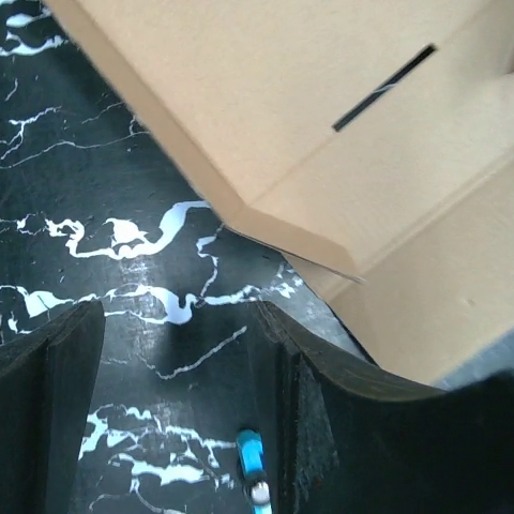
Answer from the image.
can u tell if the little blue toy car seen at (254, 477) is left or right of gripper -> right
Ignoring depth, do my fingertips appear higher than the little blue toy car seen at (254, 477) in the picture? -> Yes
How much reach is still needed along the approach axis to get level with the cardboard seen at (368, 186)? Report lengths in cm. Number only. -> 8.4
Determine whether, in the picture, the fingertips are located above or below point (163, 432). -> Above
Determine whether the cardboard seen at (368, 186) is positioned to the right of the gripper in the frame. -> Yes
